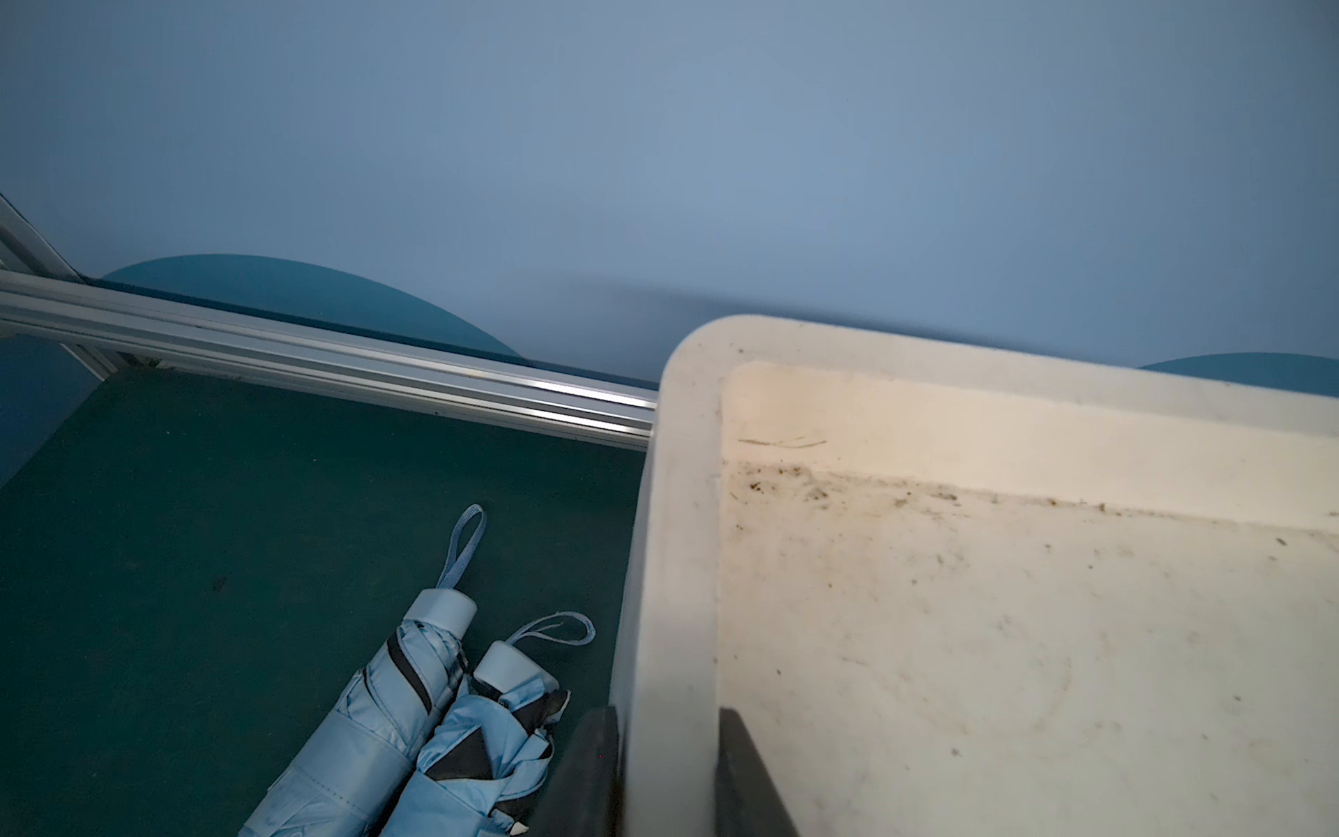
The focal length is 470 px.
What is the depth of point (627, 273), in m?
0.318
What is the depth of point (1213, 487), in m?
0.142
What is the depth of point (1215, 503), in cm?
14.7
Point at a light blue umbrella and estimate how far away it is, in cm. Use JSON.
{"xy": [328, 797], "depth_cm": 23.4}
